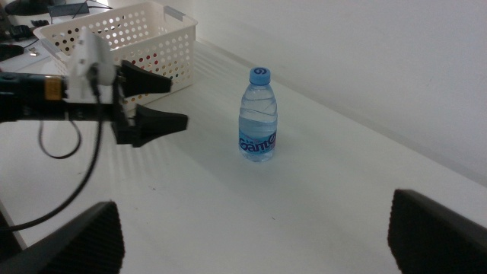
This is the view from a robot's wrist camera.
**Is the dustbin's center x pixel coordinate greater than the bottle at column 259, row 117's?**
No.

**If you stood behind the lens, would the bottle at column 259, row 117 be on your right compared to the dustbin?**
Yes.

